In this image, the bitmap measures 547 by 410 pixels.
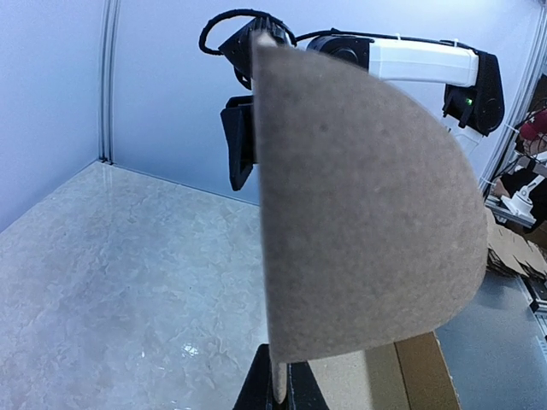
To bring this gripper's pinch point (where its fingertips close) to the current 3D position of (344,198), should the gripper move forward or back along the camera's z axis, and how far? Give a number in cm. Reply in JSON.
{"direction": "back", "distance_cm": 3.2}

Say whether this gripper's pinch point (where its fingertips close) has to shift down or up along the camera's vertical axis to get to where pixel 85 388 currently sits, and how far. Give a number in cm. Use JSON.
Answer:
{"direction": "down", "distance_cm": 17.8}

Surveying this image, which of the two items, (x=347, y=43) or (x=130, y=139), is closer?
(x=347, y=43)

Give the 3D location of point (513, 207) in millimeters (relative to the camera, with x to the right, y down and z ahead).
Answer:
(1067, 7, 1057)

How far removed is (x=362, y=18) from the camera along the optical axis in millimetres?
528

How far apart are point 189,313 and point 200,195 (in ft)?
1.09

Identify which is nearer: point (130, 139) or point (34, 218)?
point (34, 218)

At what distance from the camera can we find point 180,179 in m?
0.80

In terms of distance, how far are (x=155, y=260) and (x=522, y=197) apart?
55.79 inches

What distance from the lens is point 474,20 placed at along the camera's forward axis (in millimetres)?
470

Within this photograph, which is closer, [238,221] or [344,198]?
[344,198]

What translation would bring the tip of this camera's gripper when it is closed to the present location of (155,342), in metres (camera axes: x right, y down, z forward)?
(-0.167, 0.138, 0.273)

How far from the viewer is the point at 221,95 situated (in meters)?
0.67

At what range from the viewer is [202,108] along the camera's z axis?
0.69 meters

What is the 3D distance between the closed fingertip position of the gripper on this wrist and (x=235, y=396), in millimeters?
307

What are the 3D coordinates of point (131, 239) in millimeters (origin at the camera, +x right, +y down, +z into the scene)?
(-269, 64, 522)

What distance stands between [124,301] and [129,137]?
0.52m

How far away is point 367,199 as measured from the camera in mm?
63

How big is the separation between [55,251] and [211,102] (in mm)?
473

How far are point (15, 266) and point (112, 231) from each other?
206 mm

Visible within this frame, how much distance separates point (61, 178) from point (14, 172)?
0.16 meters

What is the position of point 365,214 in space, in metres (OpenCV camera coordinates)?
(0.020, 0.002, 0.064)

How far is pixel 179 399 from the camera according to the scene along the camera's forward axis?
0.31 metres

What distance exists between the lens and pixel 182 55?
628mm

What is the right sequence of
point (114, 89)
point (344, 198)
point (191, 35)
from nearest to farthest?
point (344, 198)
point (191, 35)
point (114, 89)

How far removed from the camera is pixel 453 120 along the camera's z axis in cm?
41.6

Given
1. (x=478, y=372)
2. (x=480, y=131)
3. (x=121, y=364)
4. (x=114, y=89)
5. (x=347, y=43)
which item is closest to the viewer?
(x=347, y=43)
